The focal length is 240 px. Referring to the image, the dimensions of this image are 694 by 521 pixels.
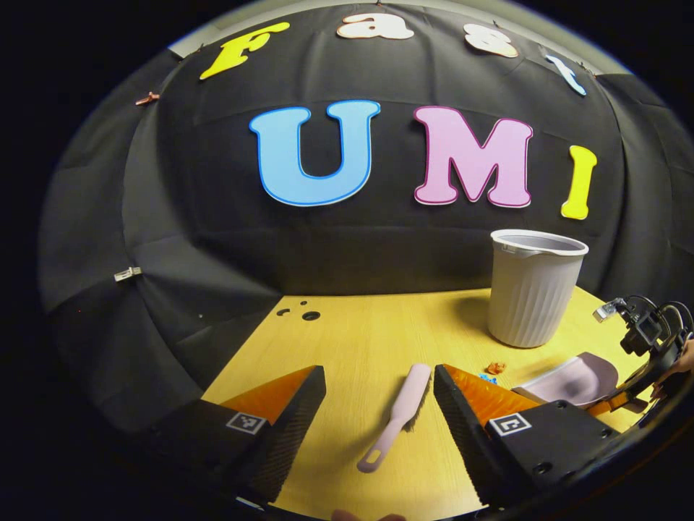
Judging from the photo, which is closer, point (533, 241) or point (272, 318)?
point (533, 241)

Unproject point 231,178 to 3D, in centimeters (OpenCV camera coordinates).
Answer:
(-32.0, -24.8, 53.7)

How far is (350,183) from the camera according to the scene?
0.522 meters

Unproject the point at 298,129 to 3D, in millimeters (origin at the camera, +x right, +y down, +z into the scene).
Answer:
(-129, -358, 470)

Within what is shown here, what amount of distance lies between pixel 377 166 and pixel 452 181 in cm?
18.9

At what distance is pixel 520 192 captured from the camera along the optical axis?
47.5 centimetres

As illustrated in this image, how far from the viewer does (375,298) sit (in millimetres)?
712

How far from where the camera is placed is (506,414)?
0.062 meters

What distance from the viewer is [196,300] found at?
63.1 centimetres

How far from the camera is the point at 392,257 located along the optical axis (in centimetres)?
61.9

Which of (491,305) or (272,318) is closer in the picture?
(491,305)

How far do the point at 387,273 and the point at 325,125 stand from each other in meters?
0.478

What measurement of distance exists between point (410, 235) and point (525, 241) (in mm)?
302

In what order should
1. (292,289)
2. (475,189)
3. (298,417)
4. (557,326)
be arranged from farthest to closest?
(292,289) > (475,189) > (557,326) > (298,417)

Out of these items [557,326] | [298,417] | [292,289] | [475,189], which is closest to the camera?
[298,417]

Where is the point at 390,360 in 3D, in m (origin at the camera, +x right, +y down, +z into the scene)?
(0.085, 0.240, 0.439)

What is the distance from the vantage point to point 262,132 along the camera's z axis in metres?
0.475

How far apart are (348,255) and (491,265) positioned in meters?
0.426

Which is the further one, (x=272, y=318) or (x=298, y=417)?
(x=272, y=318)

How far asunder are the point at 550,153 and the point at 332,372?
34.40 inches

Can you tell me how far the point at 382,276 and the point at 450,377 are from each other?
54.4 cm

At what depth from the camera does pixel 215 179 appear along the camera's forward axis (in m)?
0.538

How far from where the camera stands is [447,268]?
61.5 centimetres
